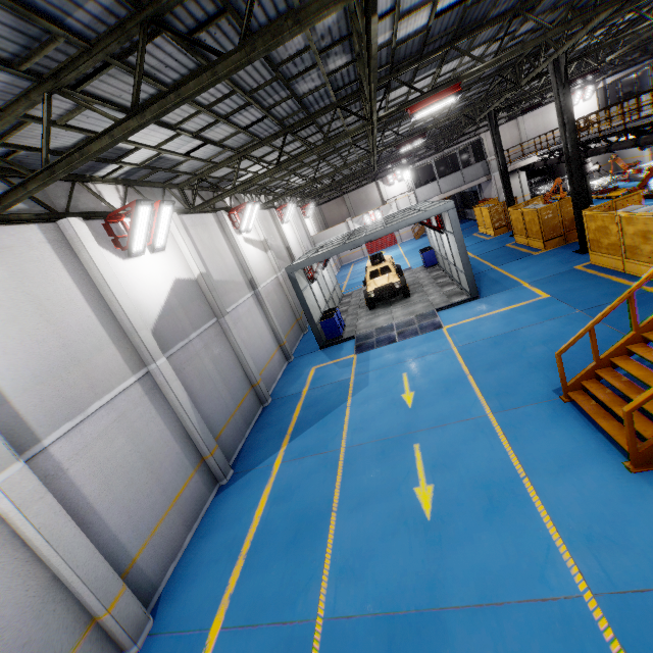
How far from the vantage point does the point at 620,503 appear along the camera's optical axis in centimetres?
515

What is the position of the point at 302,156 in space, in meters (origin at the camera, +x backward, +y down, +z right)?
(-11.65, -6.06, -0.86)

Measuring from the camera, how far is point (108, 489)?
21.9 feet

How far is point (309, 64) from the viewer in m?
7.85

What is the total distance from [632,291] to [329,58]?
8.50 metres

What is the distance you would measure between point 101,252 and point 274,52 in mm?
6037

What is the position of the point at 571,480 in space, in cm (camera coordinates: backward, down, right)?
(-579, 272, 435)

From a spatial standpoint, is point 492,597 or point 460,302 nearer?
point 492,597

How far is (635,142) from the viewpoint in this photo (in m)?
15.9

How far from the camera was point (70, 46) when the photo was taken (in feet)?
15.0

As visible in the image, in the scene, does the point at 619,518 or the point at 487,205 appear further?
the point at 487,205

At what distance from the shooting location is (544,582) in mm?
4629

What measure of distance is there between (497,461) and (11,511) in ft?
28.0

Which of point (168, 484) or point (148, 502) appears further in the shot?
point (168, 484)

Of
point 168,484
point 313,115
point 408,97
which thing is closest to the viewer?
point 168,484

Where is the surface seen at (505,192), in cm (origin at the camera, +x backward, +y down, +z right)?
(-2183, -897, 1197)

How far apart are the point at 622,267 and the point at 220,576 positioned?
620 inches

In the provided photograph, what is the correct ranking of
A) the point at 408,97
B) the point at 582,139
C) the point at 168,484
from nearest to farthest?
the point at 168,484 < the point at 408,97 < the point at 582,139

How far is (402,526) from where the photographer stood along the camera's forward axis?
6.22 m

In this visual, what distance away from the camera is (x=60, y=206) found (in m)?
7.72

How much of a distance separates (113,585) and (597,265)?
18.1m

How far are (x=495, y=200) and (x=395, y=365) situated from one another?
2278 cm

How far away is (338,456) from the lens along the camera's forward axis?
8.78m
